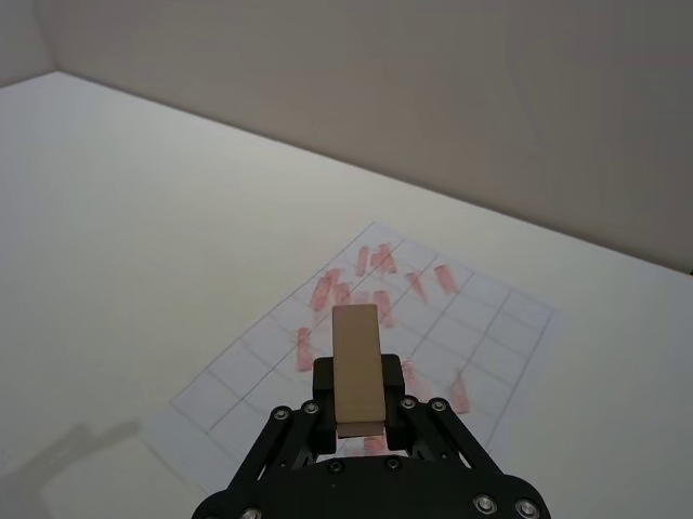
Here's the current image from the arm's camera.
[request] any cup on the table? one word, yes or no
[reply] No
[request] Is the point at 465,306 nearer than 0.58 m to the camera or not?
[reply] Yes
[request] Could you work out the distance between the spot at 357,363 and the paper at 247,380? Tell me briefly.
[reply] Looks like 0.179 m.
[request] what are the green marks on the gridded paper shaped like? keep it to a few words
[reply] They're reddish, not green; roughly rectangular smudges
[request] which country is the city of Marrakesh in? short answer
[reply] Morocco
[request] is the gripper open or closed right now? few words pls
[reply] Closed on a block
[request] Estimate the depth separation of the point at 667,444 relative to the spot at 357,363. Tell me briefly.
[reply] About 0.127 m.
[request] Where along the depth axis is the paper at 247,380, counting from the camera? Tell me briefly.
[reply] Approximately 0.312 m.
